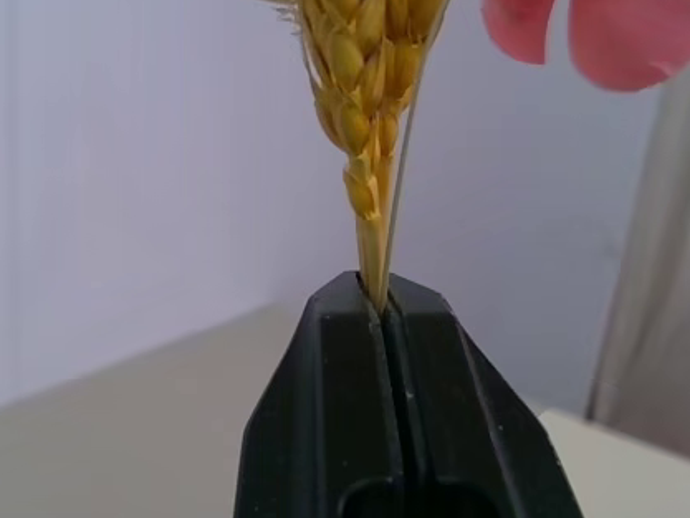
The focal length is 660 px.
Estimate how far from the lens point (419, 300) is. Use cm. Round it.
I'd say 8 cm.
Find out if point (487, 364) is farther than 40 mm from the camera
Yes
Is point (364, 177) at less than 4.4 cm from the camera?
No
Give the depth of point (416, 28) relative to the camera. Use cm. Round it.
Maybe 9 cm.
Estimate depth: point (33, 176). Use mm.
Close to 544 mm.
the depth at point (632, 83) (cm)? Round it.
Close to 12 cm.
